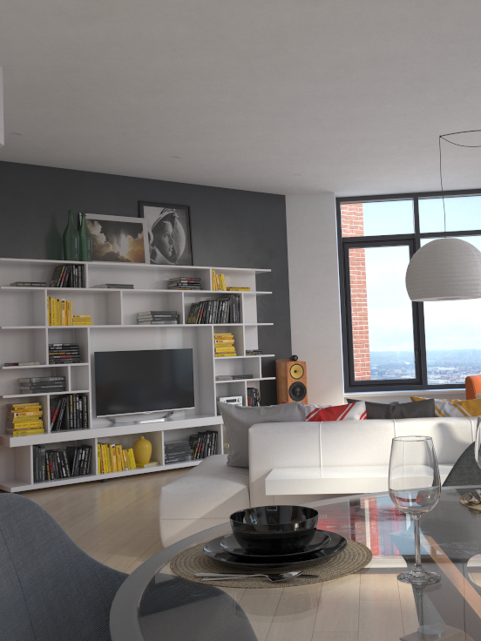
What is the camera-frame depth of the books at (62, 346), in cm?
719.7
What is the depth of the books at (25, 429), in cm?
694.2
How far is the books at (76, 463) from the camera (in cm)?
708.0
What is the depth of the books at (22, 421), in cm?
696.0
